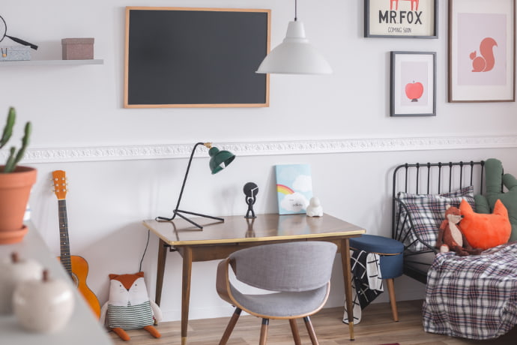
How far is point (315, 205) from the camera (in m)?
3.868
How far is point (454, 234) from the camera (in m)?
3.938
